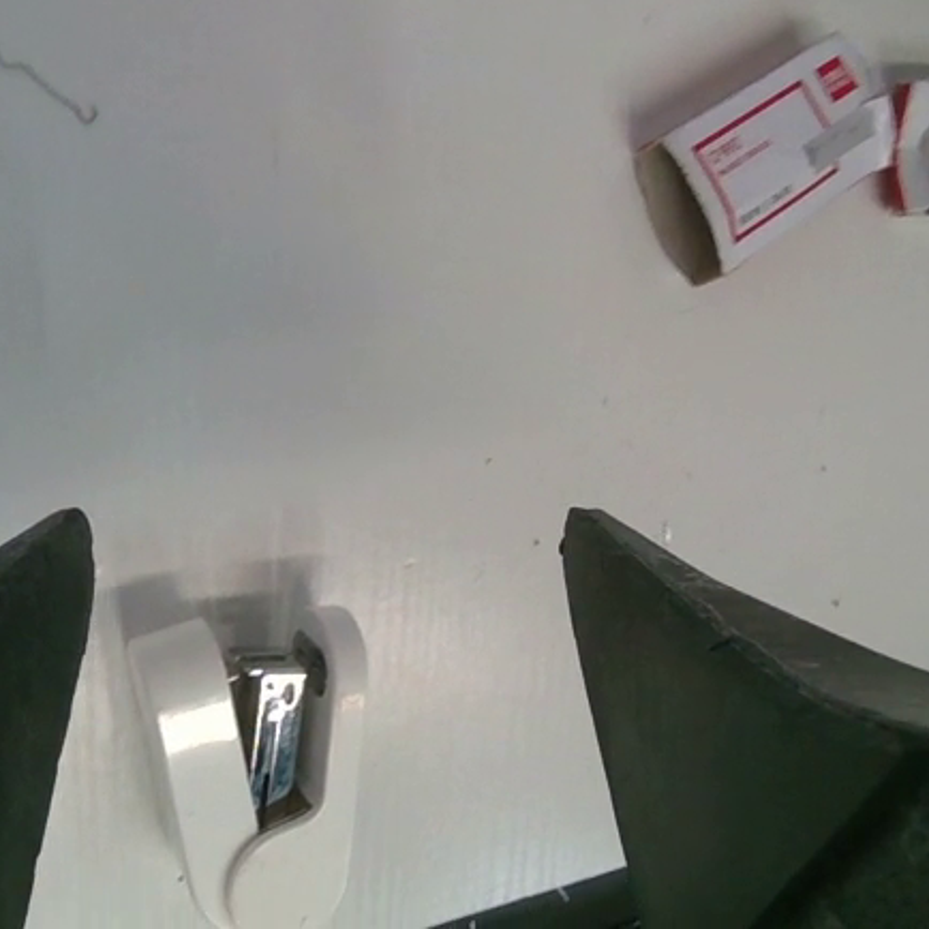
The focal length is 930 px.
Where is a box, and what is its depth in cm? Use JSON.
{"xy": [778, 148], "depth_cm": 22.8}
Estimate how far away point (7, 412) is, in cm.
17.5
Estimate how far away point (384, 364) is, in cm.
20.8
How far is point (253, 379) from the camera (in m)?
0.20
